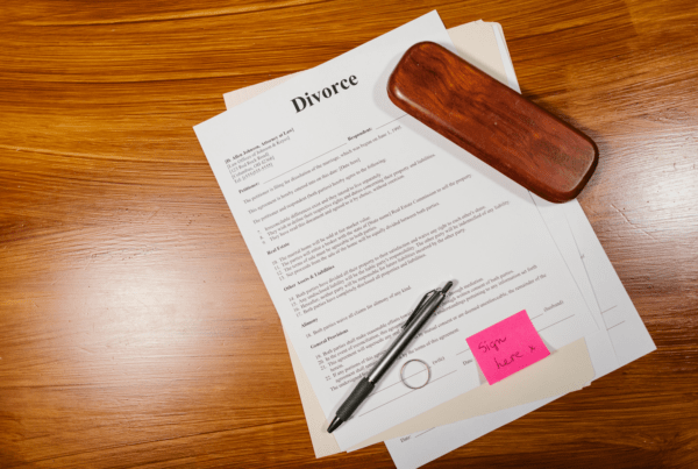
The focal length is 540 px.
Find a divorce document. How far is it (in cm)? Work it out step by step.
Location: (383, 232)
Endpoints: (268, 92), (501, 364)
Size in pixels = √((501 - 268)² + (364 - 92)²) = 358 px
Actual size ≈ 27.6 cm
Depth = focal length × actual size / size in pixels = 540 × 27.6 / 358 = 41.6 cm
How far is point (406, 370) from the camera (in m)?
0.416
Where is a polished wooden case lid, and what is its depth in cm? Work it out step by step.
Location: (492, 121)
Endpoints: (397, 65), (588, 179)
Size in pixels = √((588 - 397)² + (179 - 65)²) = 222 px
Actual size ≈ 16.1 cm
Depth = focal length × actual size / size in pixels = 540 × 16.1 / 222 = 39.2 cm
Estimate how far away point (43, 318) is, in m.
0.434
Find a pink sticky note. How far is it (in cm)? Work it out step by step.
Location: (507, 347)
Endpoints: (475, 359), (538, 334)
Size in pixels = √((538 - 475)² + (359 - 334)²) = 68 px
Actual size ≈ 5.2 cm
Depth = focal length × actual size / size in pixels = 540 × 5.2 / 68 = 41.3 cm
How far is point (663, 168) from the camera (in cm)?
41.0
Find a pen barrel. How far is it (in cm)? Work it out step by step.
Location: (405, 339)
Endpoints: (369, 381), (442, 293)
Size in pixels = √((442 - 369)² + (381 - 293)²) = 114 px
Actual size ≈ 8.6 cm
Depth = focal length × actual size / size in pixels = 540 × 8.6 / 114 = 40.7 cm
